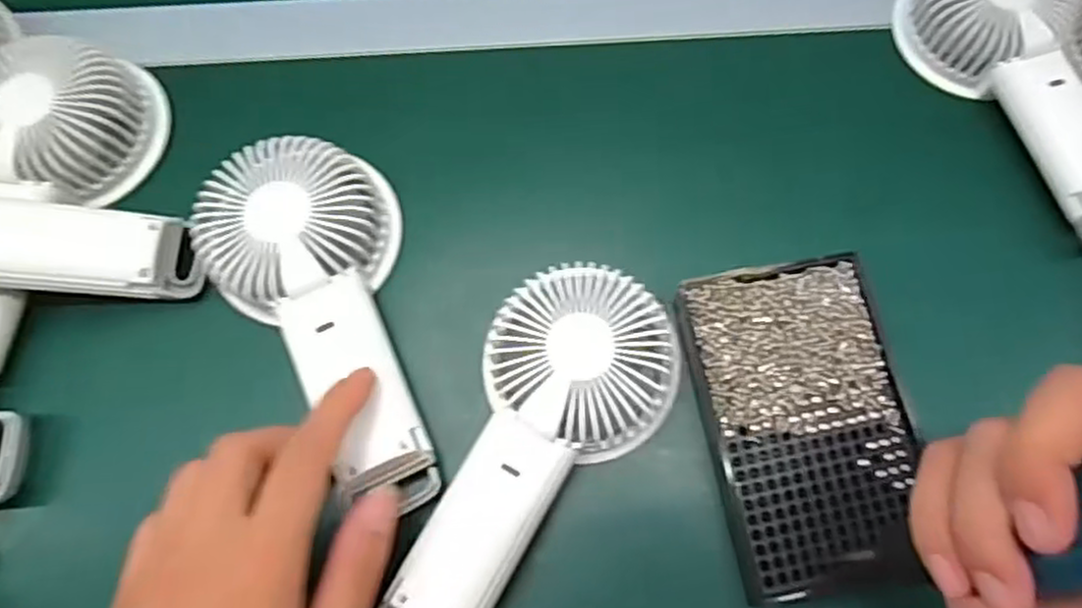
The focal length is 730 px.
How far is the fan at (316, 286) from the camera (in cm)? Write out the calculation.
Edge pixels: (230, 154), (438, 494)
Real size ≈ 18.2 cm
Size in pixels = √((438 − 230)² + (494 − 154)²) = 399 px
Depth = focal length × real size / size in pixels = 730 × 18.2 / 399 = 33.3 cm
